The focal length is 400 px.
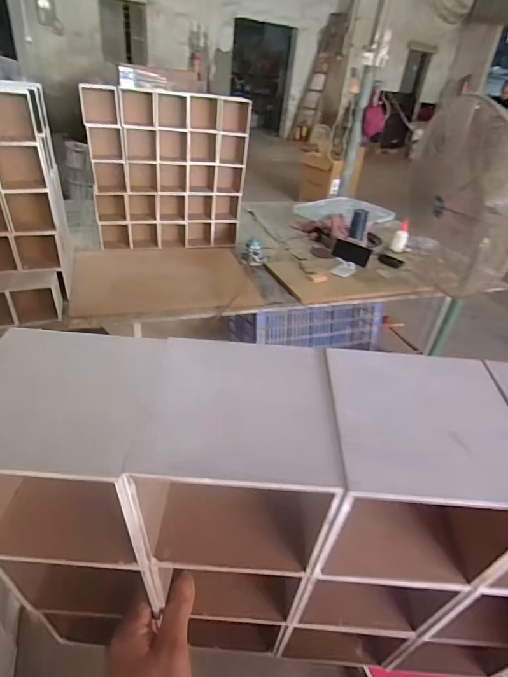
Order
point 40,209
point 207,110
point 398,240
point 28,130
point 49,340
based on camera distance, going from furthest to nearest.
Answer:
point 398,240
point 207,110
point 40,209
point 28,130
point 49,340

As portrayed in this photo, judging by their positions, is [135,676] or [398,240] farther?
[398,240]

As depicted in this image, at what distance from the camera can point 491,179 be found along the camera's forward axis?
1003 mm

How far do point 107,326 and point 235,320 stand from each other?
3.116ft

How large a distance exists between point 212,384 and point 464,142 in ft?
3.761

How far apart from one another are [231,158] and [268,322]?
2.288ft

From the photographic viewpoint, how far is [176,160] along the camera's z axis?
1.534 m

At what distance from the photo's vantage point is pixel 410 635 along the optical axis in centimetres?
34.0

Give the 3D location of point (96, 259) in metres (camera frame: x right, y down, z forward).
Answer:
(-0.585, -0.294, 1.468)

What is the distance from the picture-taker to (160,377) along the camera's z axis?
0.246m

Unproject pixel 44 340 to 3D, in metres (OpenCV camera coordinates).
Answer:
(-0.140, 0.001, 0.264)

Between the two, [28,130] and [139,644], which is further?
[28,130]

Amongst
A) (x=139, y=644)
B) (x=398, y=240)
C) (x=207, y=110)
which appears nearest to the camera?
(x=139, y=644)

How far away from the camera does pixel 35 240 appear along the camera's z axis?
3.718 ft

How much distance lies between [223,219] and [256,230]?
0.197m

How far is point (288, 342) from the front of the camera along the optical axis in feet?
5.982

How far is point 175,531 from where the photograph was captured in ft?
0.904

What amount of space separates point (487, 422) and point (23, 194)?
1.209m

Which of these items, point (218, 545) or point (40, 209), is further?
point (40, 209)

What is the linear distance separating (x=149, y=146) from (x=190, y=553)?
4.970 ft

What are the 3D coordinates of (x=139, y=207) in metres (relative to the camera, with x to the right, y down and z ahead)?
(-0.460, -0.527, 1.583)

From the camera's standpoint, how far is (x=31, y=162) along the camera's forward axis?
3.391 feet

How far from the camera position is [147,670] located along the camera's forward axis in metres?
0.290
